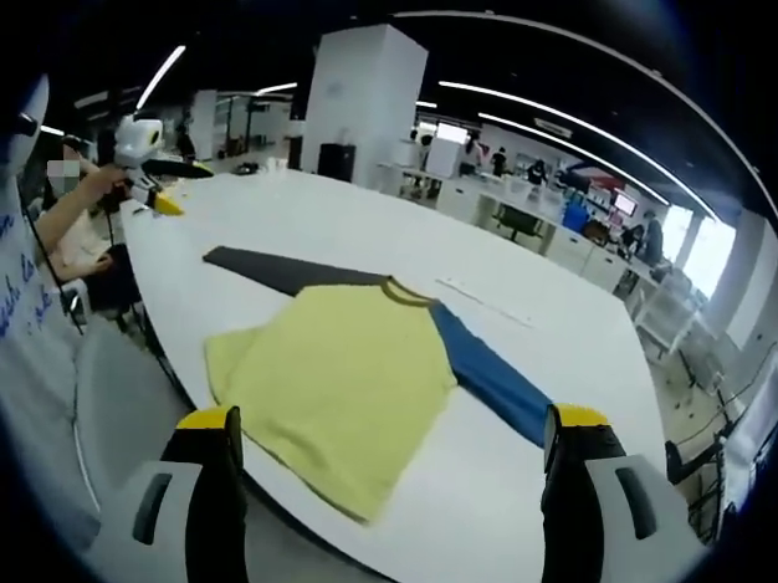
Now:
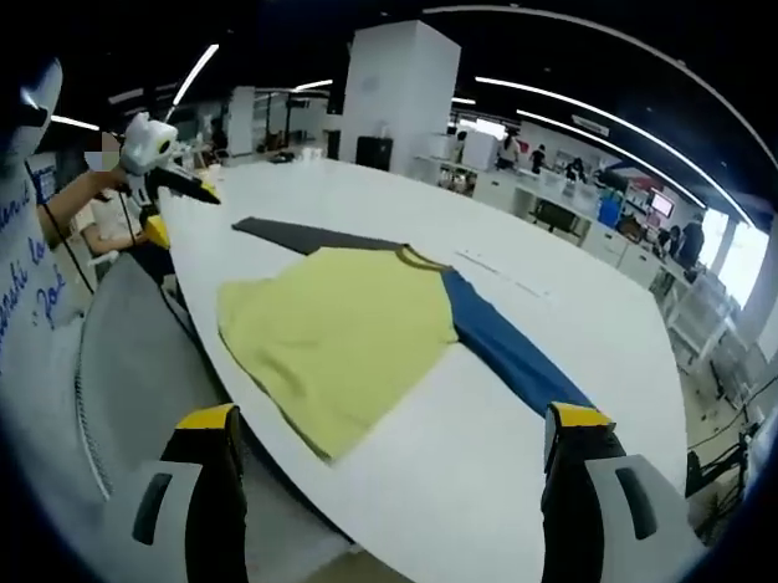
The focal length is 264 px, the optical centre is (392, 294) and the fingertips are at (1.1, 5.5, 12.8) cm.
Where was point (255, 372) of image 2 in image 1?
[269, 444]
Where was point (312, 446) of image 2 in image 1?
[347, 513]
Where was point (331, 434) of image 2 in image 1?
[361, 499]
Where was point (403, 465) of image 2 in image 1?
[430, 515]
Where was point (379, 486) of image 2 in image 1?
[414, 536]
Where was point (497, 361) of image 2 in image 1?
[496, 400]
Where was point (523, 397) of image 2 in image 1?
[525, 433]
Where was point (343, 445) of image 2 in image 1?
[374, 507]
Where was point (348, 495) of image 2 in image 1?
[389, 549]
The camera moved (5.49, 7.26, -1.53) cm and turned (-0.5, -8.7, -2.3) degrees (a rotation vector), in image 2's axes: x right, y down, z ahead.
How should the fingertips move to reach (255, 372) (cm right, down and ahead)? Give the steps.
Same point in image 1: (269, 444)
Lens distortion: too large to triangulate
Depth ~ 28.7 cm
Right of the camera ~ -17.2 cm
Down from the camera ~ 9.7 cm
From the fingertips = (right, down, depth) - fingertips = (-17.2, 9.7, 28.7) - (1.1, 5.5, 12.8) = (-18.3, 4.2, 15.9) cm
Would closing now pinch that exact spot? no
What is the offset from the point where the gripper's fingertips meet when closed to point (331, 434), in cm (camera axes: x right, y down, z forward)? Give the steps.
Same point in image 1: (361, 499)
Lens distortion: significant, but it mostly cancels in the depth
Without the rotation = (361, 499) rotated by (0.5, 8.7, 2.3) degrees = (393, 493)
Shift in x = 393 - 331 = 62 px
Pixels from centre = 393 - 392 = 1 px
Depth = (focal length * move right - pixels from centre * move ahead) / shift = (264 * 5.49 - 1 * (-1.53)) / 62 = (1449.36 - (-1.53)) / 62 = 1450.89 / 62 = 23.4 cm
Right of the camera ~ -6.2 cm
Down from the camera ~ 14.1 cm
From the fingertips = (right, down, depth) - fingertips = (-6.2, 14.1, 23.4) - (1.1, 5.5, 12.8) = (-7.3, 8.6, 10.6) cm
Would closing now pinch that exact spot? no
